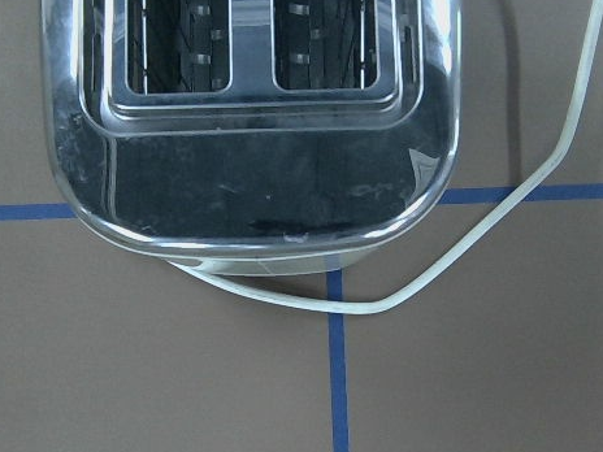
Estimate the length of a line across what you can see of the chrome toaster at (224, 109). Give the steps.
True size ≈ 14.9 cm
Edges: (46, 109), (459, 109)
Apparent size = 459 - 46 = 413 px
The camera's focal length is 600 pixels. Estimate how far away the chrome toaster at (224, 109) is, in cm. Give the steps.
Depth = focal length · true size / apparent size = 600 · 14.9 / 413 = 21.6 cm
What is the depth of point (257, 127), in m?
0.214
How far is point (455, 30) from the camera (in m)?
0.220
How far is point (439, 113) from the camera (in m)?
0.216
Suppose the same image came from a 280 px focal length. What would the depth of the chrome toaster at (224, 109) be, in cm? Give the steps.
Depth = focal length · true size / apparent size = 280 · 14.9 / 413 = 10.1 cm
